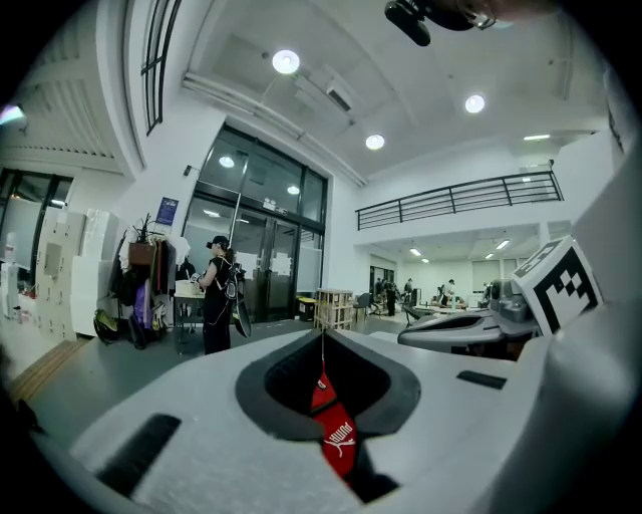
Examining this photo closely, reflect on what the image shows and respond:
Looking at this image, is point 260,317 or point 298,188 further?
point 298,188

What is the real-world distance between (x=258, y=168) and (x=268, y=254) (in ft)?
7.05

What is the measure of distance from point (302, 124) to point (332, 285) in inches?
184.40

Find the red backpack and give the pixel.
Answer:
(336,442)

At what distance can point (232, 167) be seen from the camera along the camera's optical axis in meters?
2.79

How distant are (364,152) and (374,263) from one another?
13.639 ft

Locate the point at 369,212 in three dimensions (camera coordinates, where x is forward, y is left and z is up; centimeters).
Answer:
(497.9, -165.3, 152.8)

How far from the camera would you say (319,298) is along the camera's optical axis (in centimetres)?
297.5

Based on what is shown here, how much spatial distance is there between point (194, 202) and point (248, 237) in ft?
4.25

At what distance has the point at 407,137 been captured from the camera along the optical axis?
3.44 metres

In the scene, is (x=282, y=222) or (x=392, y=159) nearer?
(x=282, y=222)

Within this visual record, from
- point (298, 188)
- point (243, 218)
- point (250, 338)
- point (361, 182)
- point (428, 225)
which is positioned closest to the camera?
point (250, 338)

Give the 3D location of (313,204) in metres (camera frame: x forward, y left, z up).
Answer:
(4.479, 0.251, 1.600)

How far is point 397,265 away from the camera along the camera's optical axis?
6254 mm

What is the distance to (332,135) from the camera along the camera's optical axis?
3.81 m

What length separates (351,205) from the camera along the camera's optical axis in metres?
5.16

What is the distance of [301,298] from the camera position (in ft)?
12.41

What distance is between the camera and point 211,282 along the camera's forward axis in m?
1.33
